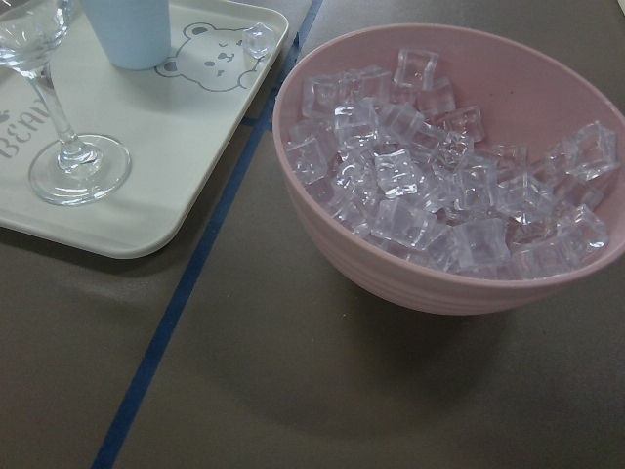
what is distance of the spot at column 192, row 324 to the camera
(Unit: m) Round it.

about 0.27 m

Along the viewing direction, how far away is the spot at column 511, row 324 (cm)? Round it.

about 28 cm

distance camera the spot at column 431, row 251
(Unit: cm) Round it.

about 23 cm

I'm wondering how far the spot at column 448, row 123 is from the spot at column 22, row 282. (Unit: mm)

about 294 mm

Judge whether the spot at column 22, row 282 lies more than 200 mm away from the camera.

yes

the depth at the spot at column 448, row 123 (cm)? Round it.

about 31 cm

